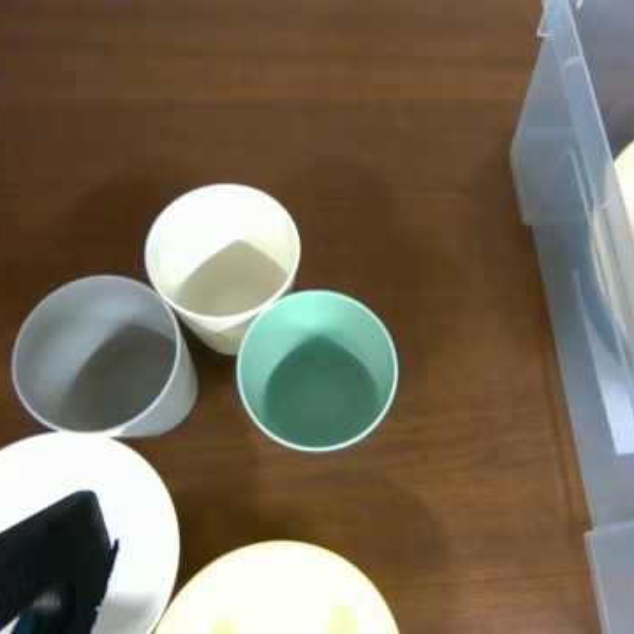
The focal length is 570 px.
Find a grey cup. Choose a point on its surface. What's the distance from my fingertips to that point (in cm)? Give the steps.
Where the fingertips would meet: pixel (380, 520), depth ≈ 9.5 cm
Grey cup: pixel (101, 367), depth ≈ 32.8 cm
Ahead = object depth - fingertip depth = 32.8 - 9.5 = 23.3 cm
Right of the fingertips ≈ -16.3 cm
Down from the fingertips ≈ -0.6 cm
Straight-line distance = sqrt(ahead^2 + right^2 + down^2) = sqrt(23.3^2 + (-16.3)^2 + (-0.6)^2) = 28.4 cm
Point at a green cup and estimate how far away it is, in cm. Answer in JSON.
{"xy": [317, 360], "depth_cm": 34.8}
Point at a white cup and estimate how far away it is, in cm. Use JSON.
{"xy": [222, 238], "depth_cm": 33.2}
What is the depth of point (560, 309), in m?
0.363
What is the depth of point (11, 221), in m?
0.376
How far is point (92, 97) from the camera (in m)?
0.415
